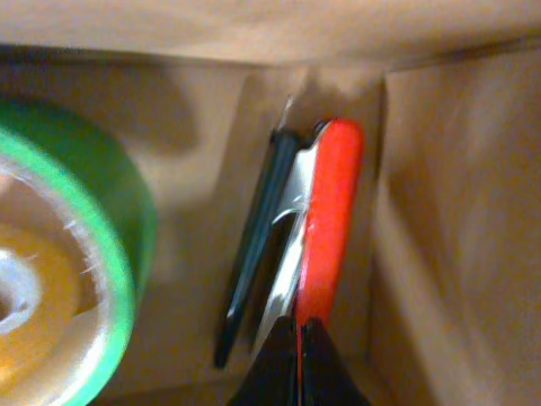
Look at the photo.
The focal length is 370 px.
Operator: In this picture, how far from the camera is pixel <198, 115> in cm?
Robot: 13.1
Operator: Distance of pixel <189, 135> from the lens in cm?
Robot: 13.2
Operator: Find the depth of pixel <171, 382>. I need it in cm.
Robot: 15.8
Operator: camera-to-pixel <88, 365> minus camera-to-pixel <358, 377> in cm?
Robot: -5.8
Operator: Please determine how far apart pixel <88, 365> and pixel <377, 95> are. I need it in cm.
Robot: 12.7
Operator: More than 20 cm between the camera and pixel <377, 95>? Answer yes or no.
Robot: No.
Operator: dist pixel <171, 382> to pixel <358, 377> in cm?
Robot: 8.0
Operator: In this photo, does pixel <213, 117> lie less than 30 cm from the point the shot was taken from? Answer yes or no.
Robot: Yes.
